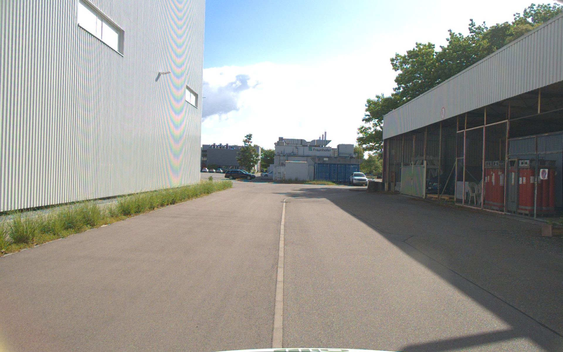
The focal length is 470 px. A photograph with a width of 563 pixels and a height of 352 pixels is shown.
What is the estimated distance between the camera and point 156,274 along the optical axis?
6.76 metres

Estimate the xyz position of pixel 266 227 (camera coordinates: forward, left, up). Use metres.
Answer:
(12.76, 0.52, -1.40)

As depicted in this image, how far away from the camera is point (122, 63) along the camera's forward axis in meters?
19.3

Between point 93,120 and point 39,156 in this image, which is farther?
point 93,120

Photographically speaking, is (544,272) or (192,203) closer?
(544,272)

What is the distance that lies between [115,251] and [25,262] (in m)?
1.47

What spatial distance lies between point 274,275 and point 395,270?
74.5 inches

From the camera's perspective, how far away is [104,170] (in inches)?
699

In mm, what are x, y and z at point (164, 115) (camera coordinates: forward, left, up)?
(26071, 6704, 3038)

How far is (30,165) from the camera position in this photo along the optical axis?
12.6 m

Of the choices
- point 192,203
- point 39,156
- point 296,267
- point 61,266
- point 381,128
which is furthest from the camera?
point 381,128

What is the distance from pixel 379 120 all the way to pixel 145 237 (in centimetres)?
3743

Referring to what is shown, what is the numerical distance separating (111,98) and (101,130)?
1.59 metres

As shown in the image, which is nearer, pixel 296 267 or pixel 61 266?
pixel 61 266

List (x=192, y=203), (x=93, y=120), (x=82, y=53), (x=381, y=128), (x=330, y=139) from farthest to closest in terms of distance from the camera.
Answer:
(x=330, y=139)
(x=381, y=128)
(x=192, y=203)
(x=93, y=120)
(x=82, y=53)

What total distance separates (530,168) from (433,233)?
21.6 ft

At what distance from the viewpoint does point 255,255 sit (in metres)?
8.71

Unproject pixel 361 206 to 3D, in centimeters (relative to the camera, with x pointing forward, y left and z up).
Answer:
(2114, -338, -140)

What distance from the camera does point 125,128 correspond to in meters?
19.8

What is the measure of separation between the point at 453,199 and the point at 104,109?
1656cm

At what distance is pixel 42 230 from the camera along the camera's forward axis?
8.33m

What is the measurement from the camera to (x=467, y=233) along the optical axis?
11822 mm

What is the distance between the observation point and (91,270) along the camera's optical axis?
6.83 meters
